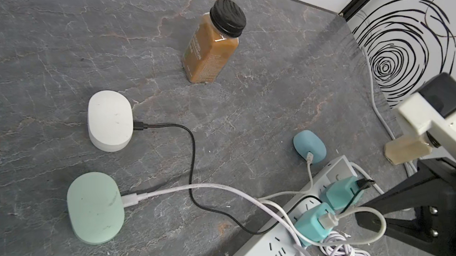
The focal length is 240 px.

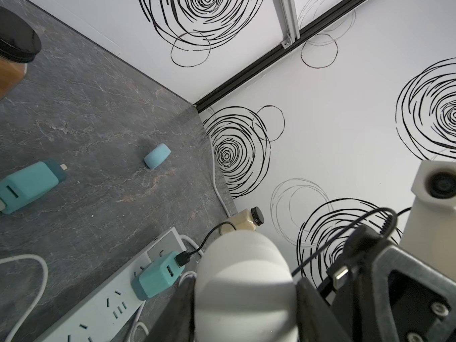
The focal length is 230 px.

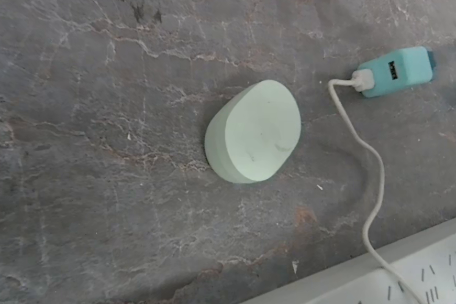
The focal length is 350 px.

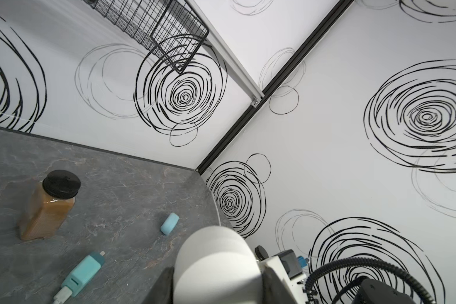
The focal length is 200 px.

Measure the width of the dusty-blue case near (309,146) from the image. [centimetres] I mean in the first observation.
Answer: 4.3 centimetres
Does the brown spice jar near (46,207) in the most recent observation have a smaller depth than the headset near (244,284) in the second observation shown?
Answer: Nope
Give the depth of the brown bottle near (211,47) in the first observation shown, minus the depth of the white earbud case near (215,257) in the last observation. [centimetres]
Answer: 21.0 centimetres
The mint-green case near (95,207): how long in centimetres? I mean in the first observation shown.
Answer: 5.9 centimetres
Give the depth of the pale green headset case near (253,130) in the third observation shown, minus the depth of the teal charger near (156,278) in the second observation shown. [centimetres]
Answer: -7.6 centimetres
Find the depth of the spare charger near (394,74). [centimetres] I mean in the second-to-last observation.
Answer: 25.8 centimetres
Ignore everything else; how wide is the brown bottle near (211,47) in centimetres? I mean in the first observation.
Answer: 5.4 centimetres
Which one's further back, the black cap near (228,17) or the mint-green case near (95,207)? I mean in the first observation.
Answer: The black cap
